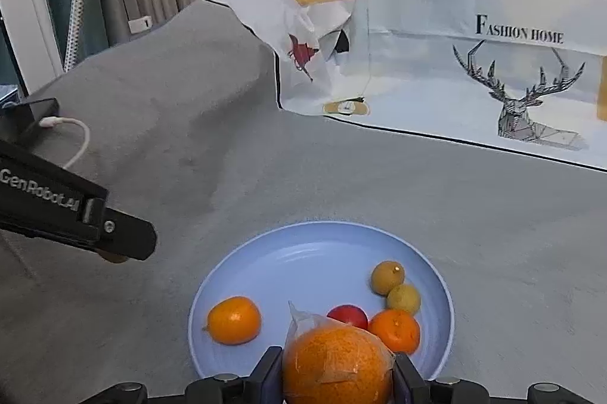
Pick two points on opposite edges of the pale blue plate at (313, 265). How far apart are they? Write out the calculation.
Actual size ≈ 19.4 cm
Edges: (194, 298), (451, 300)
Size in pixels = √((451 − 194)² + (300 − 298)²) = 257 px
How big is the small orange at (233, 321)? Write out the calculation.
Actual size ≈ 4.1 cm
Edges: (208, 331), (259, 311)
Size in pixels = √((259 − 208)² + (331 − 311)²) = 55 px
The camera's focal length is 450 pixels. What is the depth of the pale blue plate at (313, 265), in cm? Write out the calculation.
Depth = focal length × actual size / size in pixels = 450 × 19.4 / 257 = 34.0 cm
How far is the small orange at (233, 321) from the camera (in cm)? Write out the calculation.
Depth = focal length × actual size / size in pixels = 450 × 4.1 / 55 = 33.5 cm
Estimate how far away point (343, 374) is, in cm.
11.3
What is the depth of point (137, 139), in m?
0.355
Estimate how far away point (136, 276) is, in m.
0.364
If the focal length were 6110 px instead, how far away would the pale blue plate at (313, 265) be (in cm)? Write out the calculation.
Depth = focal length × actual size / size in pixels = 6110 × 19.4 / 257 = 461.2 cm
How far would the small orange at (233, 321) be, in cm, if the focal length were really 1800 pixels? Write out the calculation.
Depth = focal length × actual size / size in pixels = 1800 × 4.1 / 55 = 134.2 cm
